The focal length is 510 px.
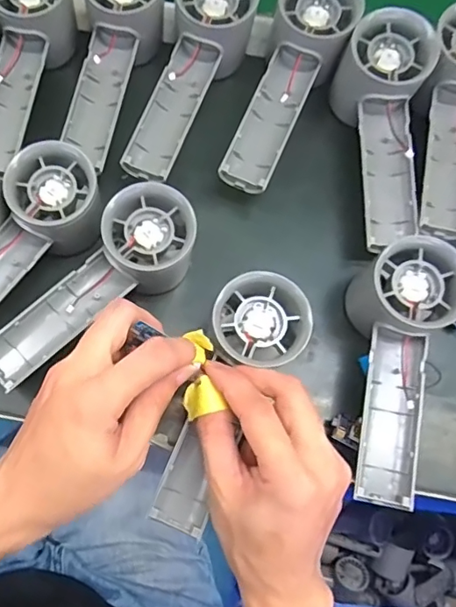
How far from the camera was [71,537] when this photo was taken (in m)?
0.448

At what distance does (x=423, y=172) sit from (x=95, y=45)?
245 mm

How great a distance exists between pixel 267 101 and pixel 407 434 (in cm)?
24.2

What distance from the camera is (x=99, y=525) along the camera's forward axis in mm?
442

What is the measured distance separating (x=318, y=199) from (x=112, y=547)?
1.129ft

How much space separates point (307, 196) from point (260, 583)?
25.8cm

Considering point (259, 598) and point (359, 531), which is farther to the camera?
point (359, 531)

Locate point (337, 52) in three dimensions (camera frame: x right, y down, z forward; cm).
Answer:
(7.2, -17.1, 37.4)

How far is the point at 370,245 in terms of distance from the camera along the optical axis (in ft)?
1.164

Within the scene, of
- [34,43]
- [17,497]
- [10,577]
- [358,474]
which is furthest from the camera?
[10,577]

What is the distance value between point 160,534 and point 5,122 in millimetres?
372

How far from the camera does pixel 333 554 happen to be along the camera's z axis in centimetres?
83.3

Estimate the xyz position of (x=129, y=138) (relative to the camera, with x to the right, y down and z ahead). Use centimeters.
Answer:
(-7.0, -11.3, 35.2)

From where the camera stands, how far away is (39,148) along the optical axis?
1.041 ft

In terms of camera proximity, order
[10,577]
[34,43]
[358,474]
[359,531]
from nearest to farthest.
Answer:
[358,474]
[34,43]
[10,577]
[359,531]

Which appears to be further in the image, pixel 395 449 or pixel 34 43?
pixel 34 43

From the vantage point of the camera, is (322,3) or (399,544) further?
(399,544)

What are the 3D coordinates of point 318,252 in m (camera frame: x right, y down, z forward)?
(0.063, -0.035, 0.383)

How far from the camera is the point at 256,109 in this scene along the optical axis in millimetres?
373

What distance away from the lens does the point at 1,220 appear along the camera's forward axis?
12.54 inches

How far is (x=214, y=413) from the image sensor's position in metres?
0.278

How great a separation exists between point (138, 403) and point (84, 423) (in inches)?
1.51

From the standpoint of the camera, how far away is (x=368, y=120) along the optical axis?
1.256ft
